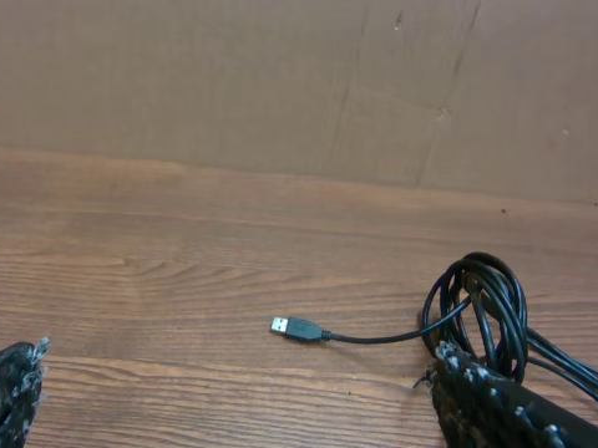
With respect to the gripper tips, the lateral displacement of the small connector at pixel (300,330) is 4.7 cm to the right.
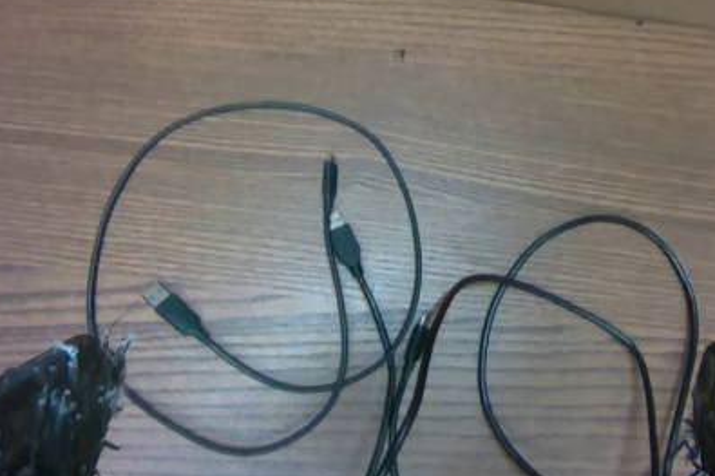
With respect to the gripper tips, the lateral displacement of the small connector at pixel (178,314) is 15.3 cm to the left.
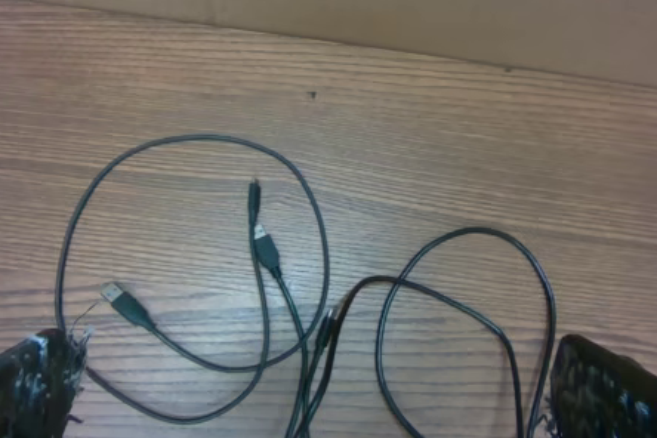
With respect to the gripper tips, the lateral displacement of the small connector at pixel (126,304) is 15.5 cm to the left.
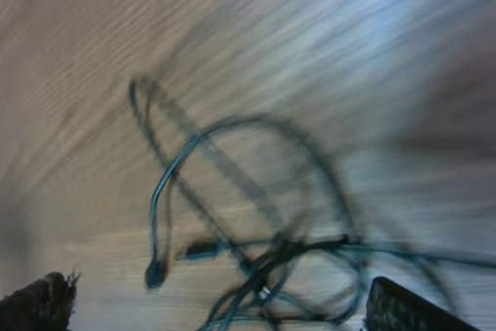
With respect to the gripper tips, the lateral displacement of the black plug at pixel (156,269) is 6.5 cm to the left.
